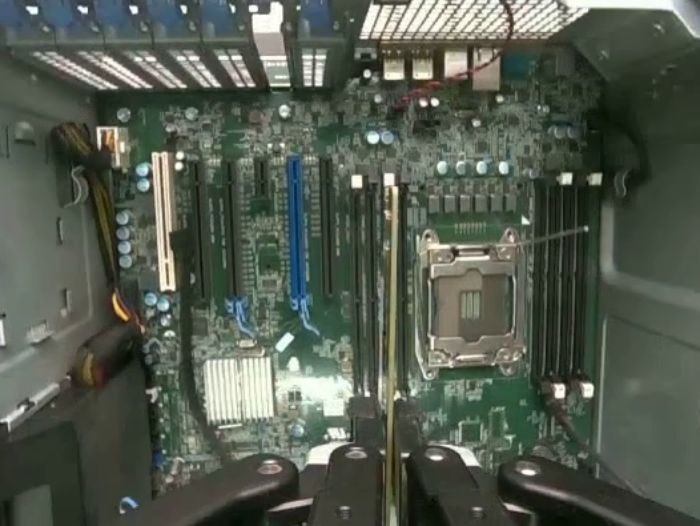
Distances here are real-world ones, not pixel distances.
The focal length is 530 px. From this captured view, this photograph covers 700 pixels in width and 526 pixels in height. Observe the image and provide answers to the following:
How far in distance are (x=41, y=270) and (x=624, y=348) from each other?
0.352m

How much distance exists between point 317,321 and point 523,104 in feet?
0.663

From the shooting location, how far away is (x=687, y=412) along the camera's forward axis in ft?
0.944

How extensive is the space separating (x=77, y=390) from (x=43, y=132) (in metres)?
0.135

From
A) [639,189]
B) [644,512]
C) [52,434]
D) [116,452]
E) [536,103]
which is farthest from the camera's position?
[536,103]

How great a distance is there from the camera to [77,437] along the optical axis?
0.239 meters

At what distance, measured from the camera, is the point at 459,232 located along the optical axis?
0.357 meters

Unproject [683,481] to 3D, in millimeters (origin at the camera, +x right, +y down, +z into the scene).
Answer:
(188, 123, 293)

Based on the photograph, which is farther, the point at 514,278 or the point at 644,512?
the point at 514,278

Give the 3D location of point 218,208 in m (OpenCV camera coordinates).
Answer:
(-0.086, -0.036, 0.343)

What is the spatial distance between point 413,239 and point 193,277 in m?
0.148

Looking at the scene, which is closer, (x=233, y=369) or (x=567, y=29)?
(x=567, y=29)

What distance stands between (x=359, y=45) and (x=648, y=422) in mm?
290

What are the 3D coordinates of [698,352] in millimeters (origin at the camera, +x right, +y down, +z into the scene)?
(187, 48, 278)

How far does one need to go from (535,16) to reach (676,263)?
0.521 feet

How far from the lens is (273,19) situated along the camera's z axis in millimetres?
227

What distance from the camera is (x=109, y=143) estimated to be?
0.306 metres

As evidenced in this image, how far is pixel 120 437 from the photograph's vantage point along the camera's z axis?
28.8 centimetres

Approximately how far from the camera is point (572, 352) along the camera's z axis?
371 mm

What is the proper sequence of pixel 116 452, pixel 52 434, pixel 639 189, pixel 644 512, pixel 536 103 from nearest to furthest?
pixel 644 512
pixel 52 434
pixel 116 452
pixel 639 189
pixel 536 103

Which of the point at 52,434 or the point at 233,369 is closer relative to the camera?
the point at 52,434

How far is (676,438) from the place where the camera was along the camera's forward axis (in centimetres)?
29.8

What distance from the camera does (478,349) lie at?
1.194 feet
